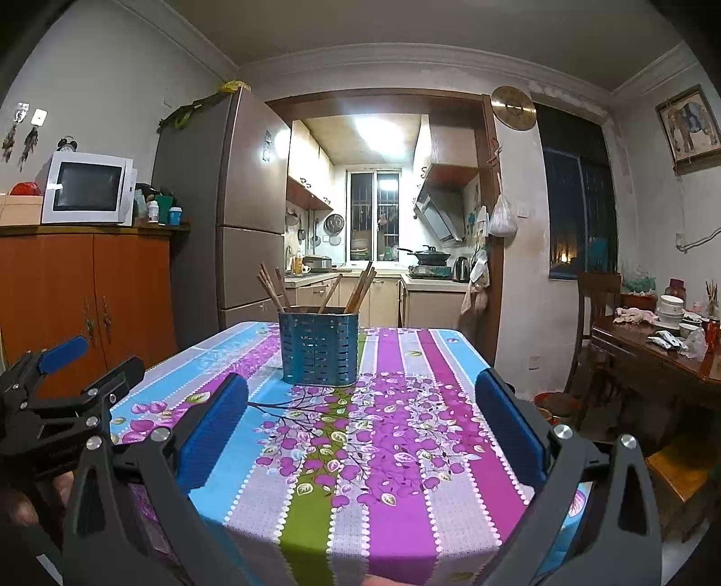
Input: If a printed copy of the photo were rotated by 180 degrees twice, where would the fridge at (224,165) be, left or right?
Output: left
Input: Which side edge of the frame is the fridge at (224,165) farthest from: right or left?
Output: right
